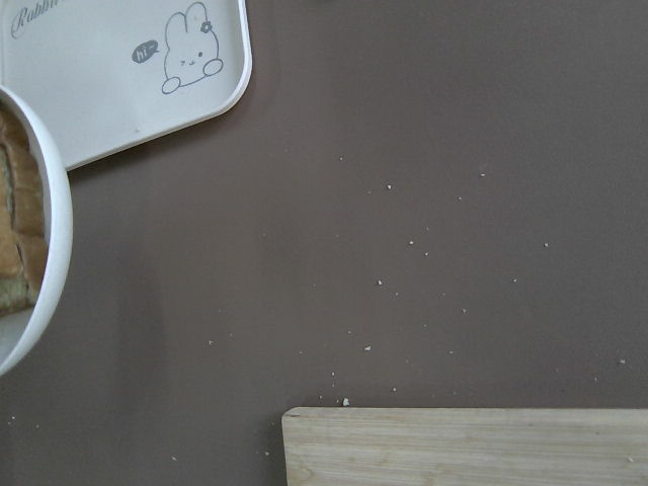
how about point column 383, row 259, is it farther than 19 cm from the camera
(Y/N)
Y
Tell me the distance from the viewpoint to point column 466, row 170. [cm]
~26.6 cm
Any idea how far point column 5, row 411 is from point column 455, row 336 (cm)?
~42.5 cm
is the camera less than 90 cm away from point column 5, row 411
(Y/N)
Y
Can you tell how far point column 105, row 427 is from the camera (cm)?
~37.8 cm
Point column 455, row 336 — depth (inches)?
~10.4 in
